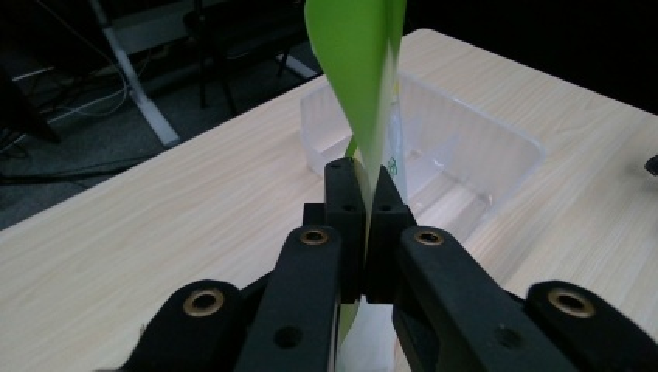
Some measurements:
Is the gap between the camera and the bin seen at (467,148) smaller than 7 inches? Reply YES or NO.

NO

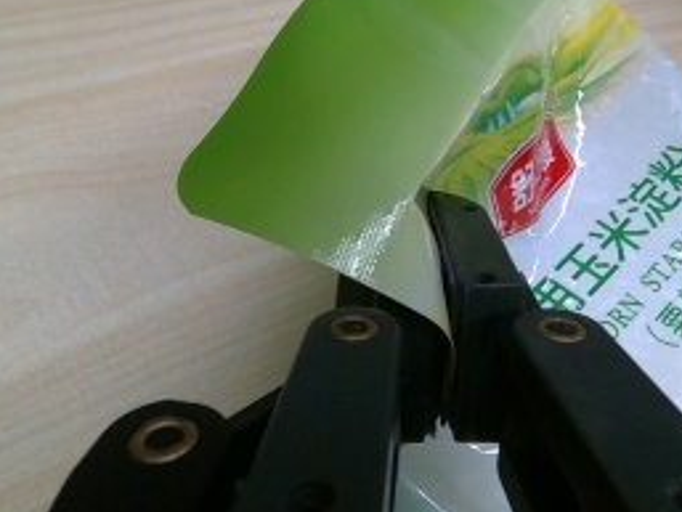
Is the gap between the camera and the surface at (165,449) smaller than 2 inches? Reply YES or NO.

NO

